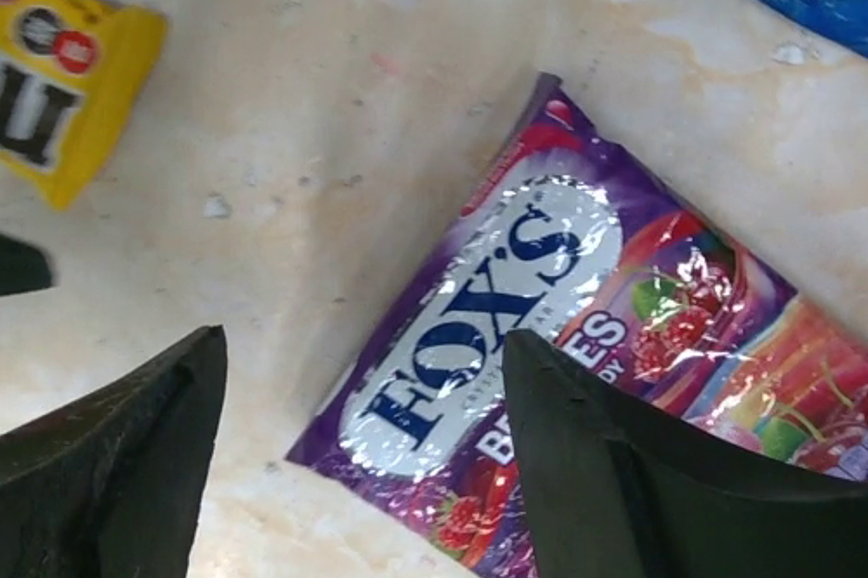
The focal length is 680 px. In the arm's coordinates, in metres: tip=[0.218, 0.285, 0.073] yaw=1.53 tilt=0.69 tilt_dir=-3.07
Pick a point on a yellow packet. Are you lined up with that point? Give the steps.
Yellow packet: pixel (32, 66)
Spot straight below the gripper: (385, 280)
Gap right in the picture ~ -0.096 m
Gap up in the picture ~ 0.062 m
Picture right, in the arm's axes = (cos(yaw), sin(yaw)) = (cos(1.53), sin(1.53)) = (0.041, 0.999)
Picture up, in the arm's axes = (-sin(yaw), cos(yaw)) = (-0.999, 0.041)
Move = gap right * picture right + gap up * picture up = -0.096 * (0.041, 0.999) + 0.062 * (-0.999, 0.041) = (-0.066, -0.093) m
Target = tip + move = (0.218, 0.285) + (-0.066, -0.093) = (0.152, 0.192) m
Length of the move = sqrt((-0.066)**2 + (-0.093)**2) = 0.114 m
Lined up (within 0.02 m)? 0.114 >= 0.02, so no
